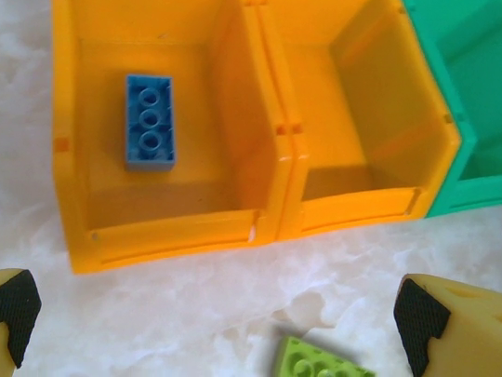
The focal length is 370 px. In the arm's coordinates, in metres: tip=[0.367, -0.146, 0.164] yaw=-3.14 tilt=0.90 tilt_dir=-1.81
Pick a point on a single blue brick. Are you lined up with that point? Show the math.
Single blue brick: pixel (149, 121)
Spot straight below the gripper: (146, 303)
Offset right in the image ≈ -0.010 m
Offset up in the image ≈ 0.116 m
Image right, in the arm's axes = (cos(yaw), sin(yaw)) = (cos(-3.14), sin(-3.14)) = (-1.000, -0.002)
Image up, in the arm's axes = (-sin(yaw), cos(yaw)) = (0.002, -1.000)
Move = offset right · image right + offset up · image up = -0.010 · (-1.000, -0.002) + 0.116 · (0.002, -1.000) = (0.010, -0.116) m
Goal = tip + move = (0.367, -0.146) + (0.010, -0.116) = (0.377, -0.262) m
Distance to move = √(0.010² + (-0.116)²) = 0.116 m
Lined up (within 0.02 m)? 0.116 ≥ 0.02, so no
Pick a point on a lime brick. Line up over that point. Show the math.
Lime brick: pixel (321, 360)
Spot straight below the gripper: (146, 303)
Offset right in the image ≈ 0.111 m
Offset up in the image ≈ -0.033 m
Image right, in the arm's axes = (cos(yaw), sin(yaw)) = (cos(-3.14), sin(-3.14)) = (-1.000, -0.002)
Image up, in the arm's axes = (-sin(yaw), cos(yaw)) = (0.002, -1.000)
Move = offset right · image right + offset up · image up = 0.111 · (-1.000, -0.002) + (-0.033) · (0.002, -1.000) = (-0.111, 0.033) m
Goal = tip + move = (0.367, -0.146) + (-0.111, 0.033) = (0.256, -0.113) m
Distance to move = √((-0.111)² + 0.033²) = 0.116 m
Lined up before moving (within 0.02 m)? 0.116 ≥ 0.02, so no
